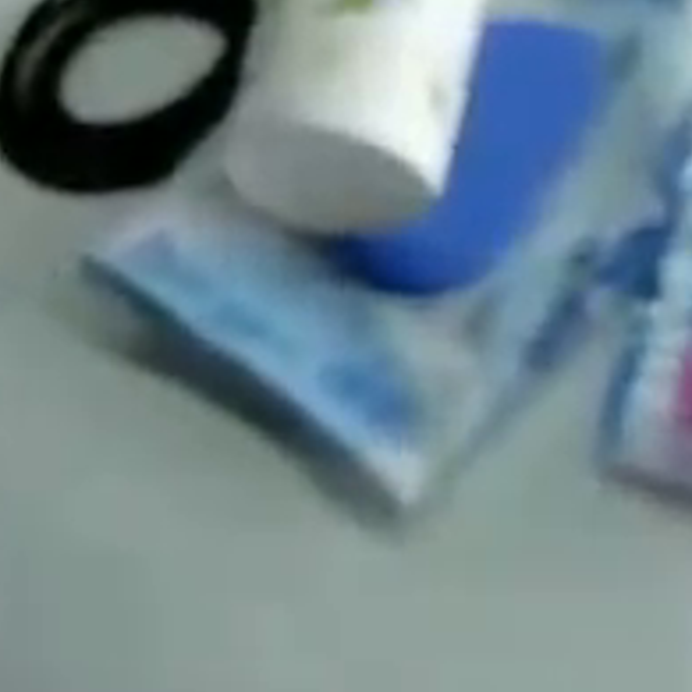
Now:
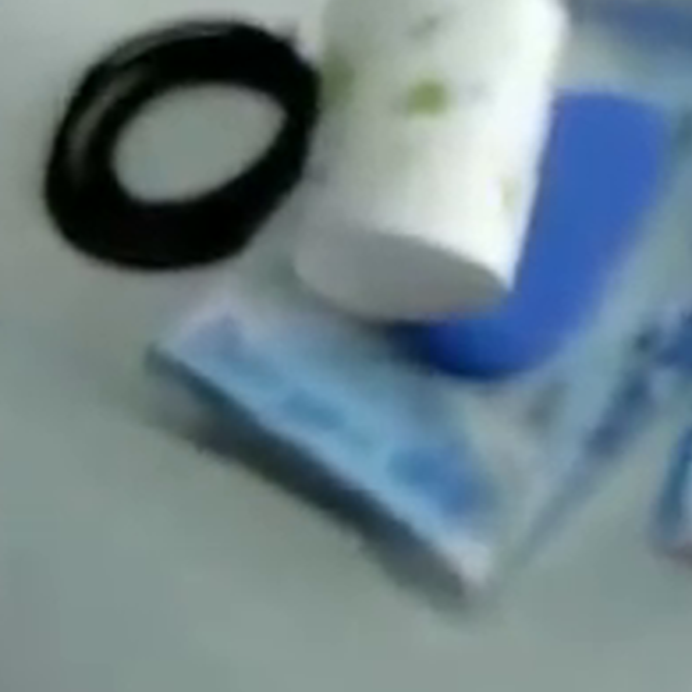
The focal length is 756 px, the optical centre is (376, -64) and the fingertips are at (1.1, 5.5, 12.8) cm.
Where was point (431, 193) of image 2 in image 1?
[356, 90]
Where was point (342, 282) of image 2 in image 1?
[274, 189]
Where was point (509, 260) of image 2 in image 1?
[438, 166]
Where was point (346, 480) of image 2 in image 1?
[276, 391]
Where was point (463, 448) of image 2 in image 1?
[395, 361]
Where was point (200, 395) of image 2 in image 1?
[135, 306]
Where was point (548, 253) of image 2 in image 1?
[481, 170]
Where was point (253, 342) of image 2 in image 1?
[187, 253]
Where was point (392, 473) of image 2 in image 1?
[322, 383]
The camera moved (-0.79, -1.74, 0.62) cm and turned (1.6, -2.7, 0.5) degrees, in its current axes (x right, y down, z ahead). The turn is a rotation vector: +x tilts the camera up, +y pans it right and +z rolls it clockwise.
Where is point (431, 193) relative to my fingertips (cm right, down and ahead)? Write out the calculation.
Same point in image 1: (356, 90)
Lens distortion: too large to triangulate
Depth by eye ~ 15.8 cm
Right of the camera ~ 1.2 cm
Down from the camera ~ 5.6 cm
Offset = (right, down, depth) - fingertips = (1.2, 5.6, 15.8) - (1.1, 5.5, 12.8) = (0.1, 0.1, 3.0) cm
Between the fingers? no
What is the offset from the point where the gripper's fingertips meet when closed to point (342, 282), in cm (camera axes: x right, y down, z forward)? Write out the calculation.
Same point in image 1: (274, 189)
Lens distortion: too large to triangulate
Depth by eye ~ 17.3 cm
Right of the camera ~ -0.9 cm
Down from the camera ~ 8.6 cm
Offset = (right, down, depth) - fingertips = (-0.9, 8.6, 17.3) - (1.1, 5.5, 12.8) = (-2.0, 3.1, 4.5) cm
Between the fingers? no
